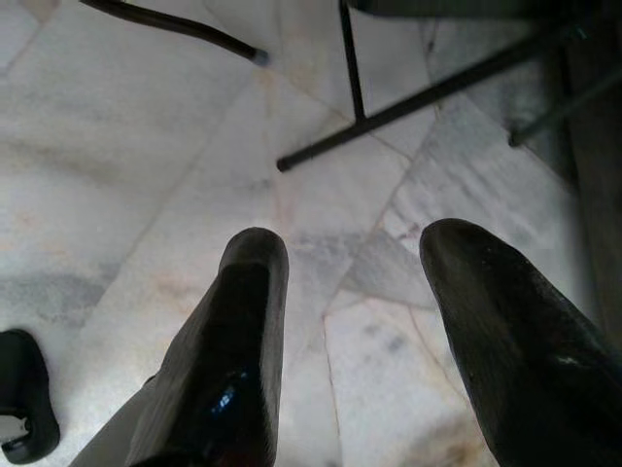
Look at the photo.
[request] What depth would a depth sensor at the camera report for the pale tiled floor located at (117,127) (mm)?
[reply] From where the picture was taken, the pale tiled floor located at (117,127) is about 636 mm away.
[request] Depth reading at the spot at pixel (362,406) (mm)?
[reply] The camera is separated from the spot at pixel (362,406) by 660 mm.
[request] Say the depth of the spot at pixel (67,445). [mm]
[reply] The photo places the spot at pixel (67,445) at a depth of 600 mm.
[request] How much distance lies between the spot at pixel (388,261) and the pale tiled floor located at (117,127), point to point (mm)?
[reply] Going straight from the spot at pixel (388,261) to the pale tiled floor located at (117,127) covers 503 mm.
[request] From the camera's point of view, is the spot at pixel (490,434) more than 100 mm away? Return a boolean.
[reply] False
[request] What's the camera depth reading for the spot at pixel (31,290) (mm)?
[reply] The spot at pixel (31,290) sits 604 mm from the camera.
[request] Can you measure the spot at pixel (31,290) to the spot at pixel (534,227) (mm)?
[reply] distance from the spot at pixel (31,290) to the spot at pixel (534,227) is roughly 864 mm
[request] What's the range from the camera to the spot at pixel (272,159) (mm)?
[reply] Relative to the camera, the spot at pixel (272,159) sits at a depth of 662 mm.
